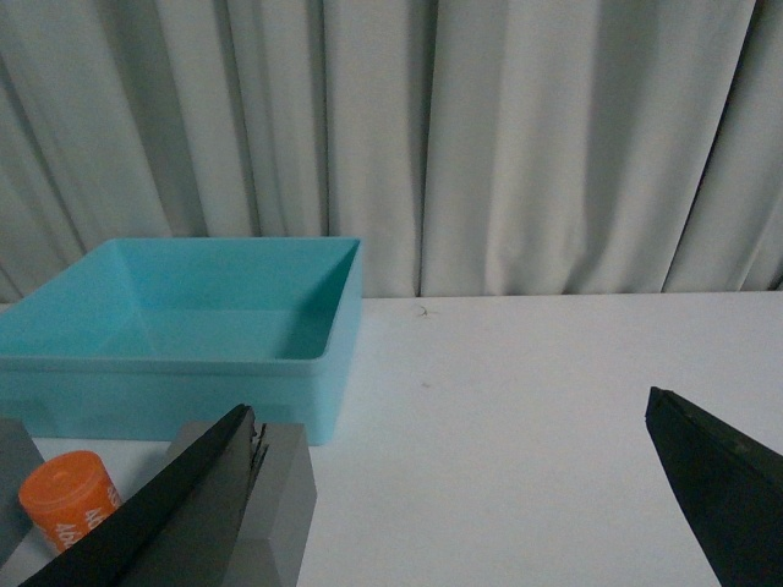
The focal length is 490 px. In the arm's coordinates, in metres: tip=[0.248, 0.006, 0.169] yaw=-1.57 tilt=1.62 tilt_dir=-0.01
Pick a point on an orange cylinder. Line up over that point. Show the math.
Orange cylinder: at (69, 494)
Where the gripper would land: below the image
Gap right in the image ≈ -0.215 m
Gap up in the image ≈ 0.132 m
Image right, in the arm's axes = (cos(yaw), sin(yaw)) = (cos(-1.57), sin(-1.57)) = (0.001, -1.000)
Image up, in the arm's axes = (-sin(yaw), cos(yaw)) = (1.000, 0.001)
Move = gap right * image right + gap up * image up = -0.215 * (0.001, -1.000) + 0.132 * (1.000, 0.001) = (0.132, 0.215) m
Target = tip + move = (0.248, 0.006) + (0.132, 0.215) = (0.380, 0.221) m
Distance to move = sqrt(0.132^2 + 0.215^2) = 0.252 m
Already lined up (within 0.02 m)? 0.252 >= 0.02, so no
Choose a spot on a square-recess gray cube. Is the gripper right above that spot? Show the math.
Square-recess gray cube: at (267, 555)
Where the gripper would land: below the image
Gap right in the image ≈ -0.086 m
Gap up in the image ≈ 0.101 m
Image right, in the arm's axes = (cos(yaw), sin(yaw)) = (cos(-1.57), sin(-1.57)) = (0.001, -1.000)
Image up, in the arm's axes = (-sin(yaw), cos(yaw)) = (1.000, 0.001)
Move = gap right * image right + gap up * image up = -0.086 * (0.001, -1.000) + 0.101 * (1.000, 0.001) = (0.101, 0.086) m
Target = tip + move = (0.248, 0.006) + (0.101, 0.086) = (0.349, 0.092) m
Distance to move = sqrt(0.101^2 + 0.086^2) = 0.133 m
Lined up (within 0.02 m)? 0.133 >= 0.02, so no
